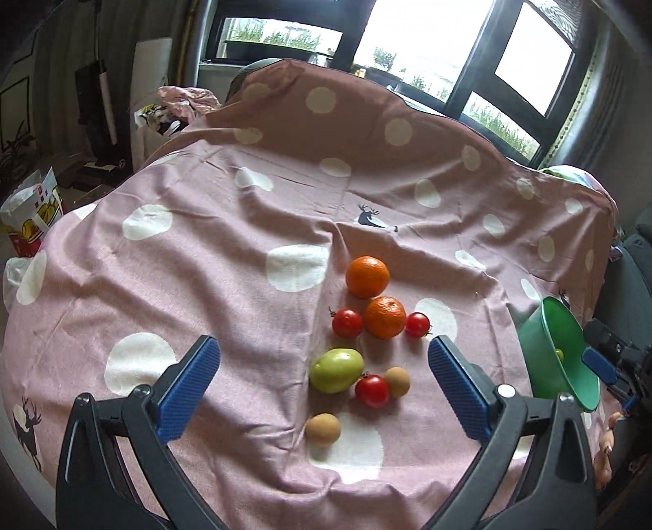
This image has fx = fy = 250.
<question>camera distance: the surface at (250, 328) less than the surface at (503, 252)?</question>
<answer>Yes.</answer>
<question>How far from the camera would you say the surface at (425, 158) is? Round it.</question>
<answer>Roughly 50 centimetres.</answer>
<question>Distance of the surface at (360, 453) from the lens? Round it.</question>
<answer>Roughly 16 centimetres.</answer>
